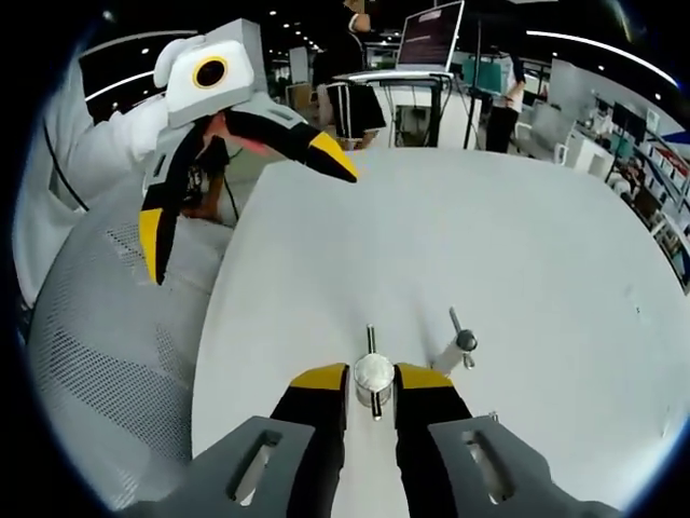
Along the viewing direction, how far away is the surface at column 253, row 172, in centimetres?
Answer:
~230.7 centimetres
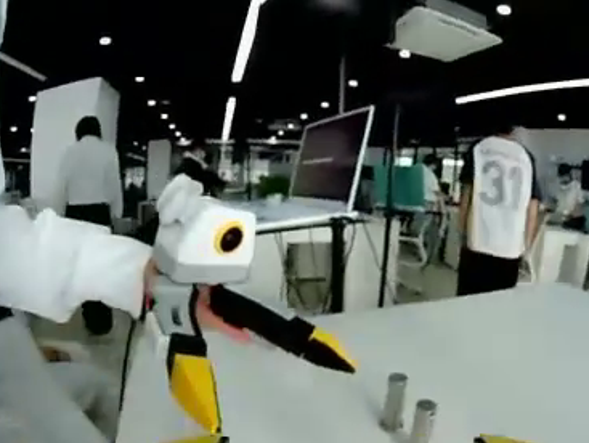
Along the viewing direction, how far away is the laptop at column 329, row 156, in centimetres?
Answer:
~84.4 centimetres
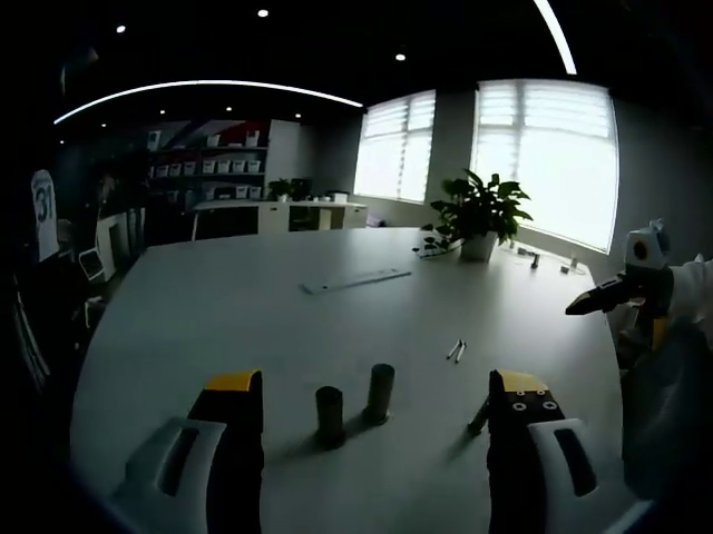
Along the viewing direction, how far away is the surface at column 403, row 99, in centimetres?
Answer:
~309.8 centimetres
